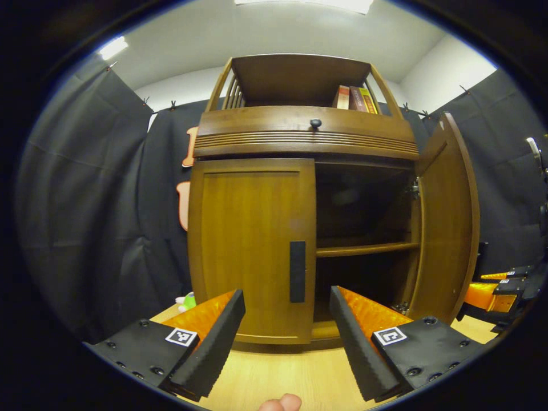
Could you estimate how far the surface at <384, 116> is from the camera?
A: 37.5 cm B: 17.4 cm C: 173.5 cm D: 80.7 cm

A

The surface at <338, 162> is less than 27 cm from camera, true?
A: No B: Yes

A

Camera-to-surface at <205, 131> range?
A: 19.9 cm B: 40.2 cm

B

Distance of the surface at <241, 89> from the lens?
A: 73.9 cm B: 224.2 cm C: 107.0 cm D: 154.9 cm

A

Distance from camera to the surface at <228, 170>: does it exceed 70 cm?
A: No B: Yes

A

The surface at <241, 89> is how far from the surface at <338, 162>?
A: 72.7 cm B: 29.1 cm C: 46.0 cm

A

